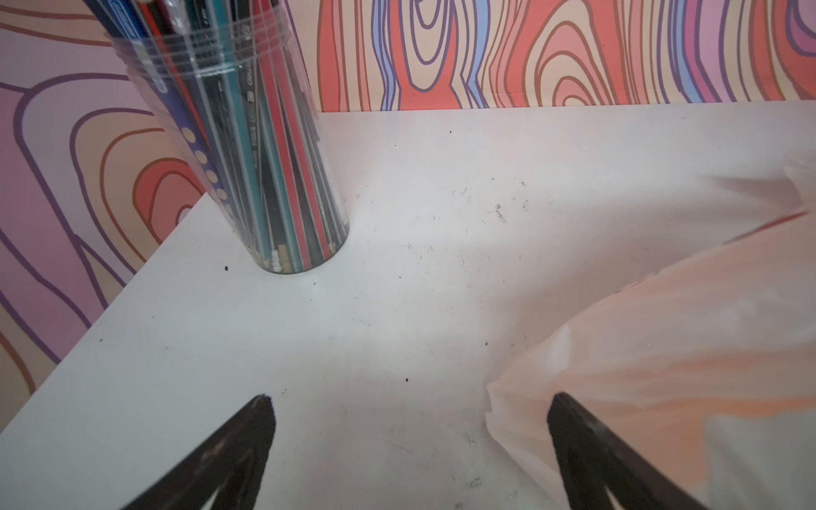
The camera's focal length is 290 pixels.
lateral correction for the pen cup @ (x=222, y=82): Left 8 centimeters.
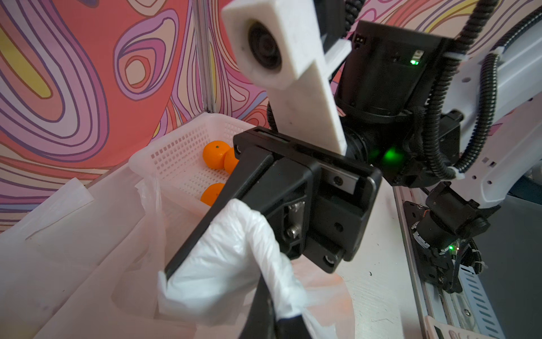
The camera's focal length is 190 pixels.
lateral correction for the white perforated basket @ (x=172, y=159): Left 23 centimeters.
